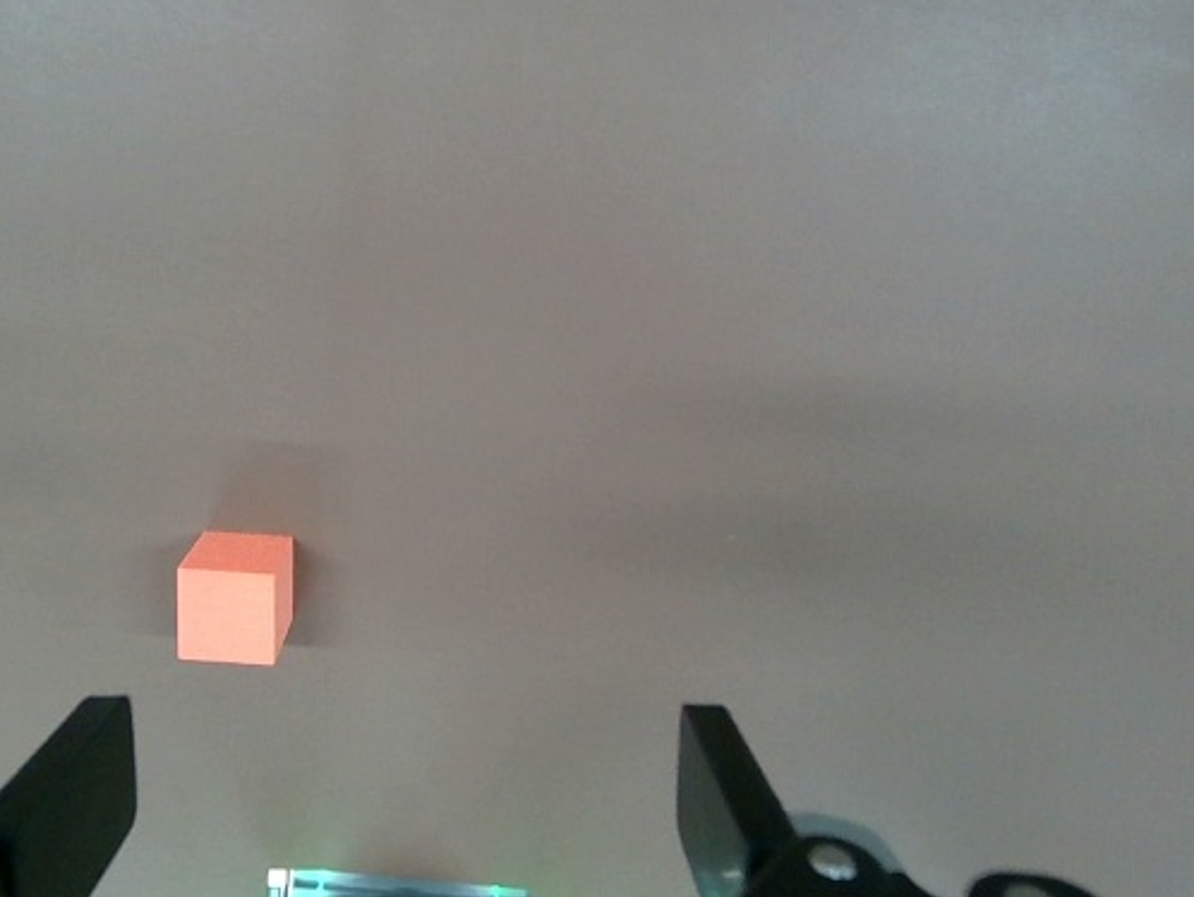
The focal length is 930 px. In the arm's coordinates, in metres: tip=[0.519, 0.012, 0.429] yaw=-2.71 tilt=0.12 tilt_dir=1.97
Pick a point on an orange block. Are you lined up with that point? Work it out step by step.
Orange block: at (233, 598)
Where the gripper would land: (453, 317)
Error right in the image ≈ -0.137 m
Error up in the image ≈ -0.163 m
Image right, in the arm's axes = (cos(yaw), sin(yaw)) = (cos(-2.71), sin(-2.71)) = (-0.908, -0.418)
Image up, in the arm's axes = (-sin(yaw), cos(yaw)) = (0.418, -0.908)
Move = error right × image right + error up × image up = -0.137 × (-0.908, -0.418) + (-0.163) × (0.418, -0.908) = (0.056, 0.205) m
Target = tip + move = (0.519, 0.012) + (0.056, 0.205) = (0.575, 0.217) m
Distance to move = √(0.056² + 0.205²) = 0.213 m
Lined up (within 0.02 m)? 0.213 ≥ 0.02, so no
